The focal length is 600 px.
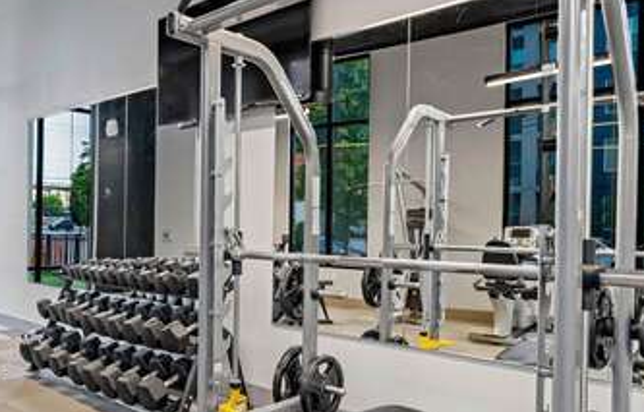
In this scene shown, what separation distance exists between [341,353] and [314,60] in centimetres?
162

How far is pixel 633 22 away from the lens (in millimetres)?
2935

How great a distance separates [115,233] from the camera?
4.88 meters

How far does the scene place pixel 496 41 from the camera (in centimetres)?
313

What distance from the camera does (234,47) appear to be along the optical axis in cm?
224

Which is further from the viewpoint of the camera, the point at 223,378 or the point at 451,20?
the point at 451,20

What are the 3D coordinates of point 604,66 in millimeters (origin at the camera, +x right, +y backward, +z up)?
(1331, -3129, 653)

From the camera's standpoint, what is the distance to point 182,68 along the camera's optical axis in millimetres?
4221

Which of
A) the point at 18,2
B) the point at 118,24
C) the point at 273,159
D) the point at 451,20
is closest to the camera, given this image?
the point at 451,20

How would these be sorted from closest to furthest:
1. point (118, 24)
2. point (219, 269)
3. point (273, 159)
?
point (219, 269) → point (273, 159) → point (118, 24)

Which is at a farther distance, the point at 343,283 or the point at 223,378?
the point at 343,283

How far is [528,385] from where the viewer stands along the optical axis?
2551mm

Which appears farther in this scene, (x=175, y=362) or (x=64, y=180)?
(x=64, y=180)

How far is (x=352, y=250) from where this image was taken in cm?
340

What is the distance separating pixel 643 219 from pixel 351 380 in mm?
1610

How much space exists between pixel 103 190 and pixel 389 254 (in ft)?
9.28

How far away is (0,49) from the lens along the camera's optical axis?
21.1ft

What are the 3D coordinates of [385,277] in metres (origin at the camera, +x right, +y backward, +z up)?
(0.32, -3.17, -0.38)

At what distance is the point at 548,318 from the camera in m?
1.97

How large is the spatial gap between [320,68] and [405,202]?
0.88 metres

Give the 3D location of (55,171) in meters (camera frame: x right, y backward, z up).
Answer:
(-2.59, -5.57, 0.34)

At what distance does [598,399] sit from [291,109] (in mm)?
1692

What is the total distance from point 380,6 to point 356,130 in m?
0.66
